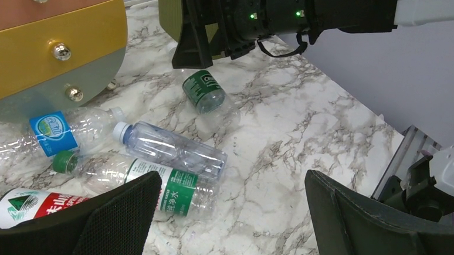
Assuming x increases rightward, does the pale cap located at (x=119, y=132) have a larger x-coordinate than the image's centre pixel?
No
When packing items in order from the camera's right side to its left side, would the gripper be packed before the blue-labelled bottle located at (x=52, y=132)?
Yes
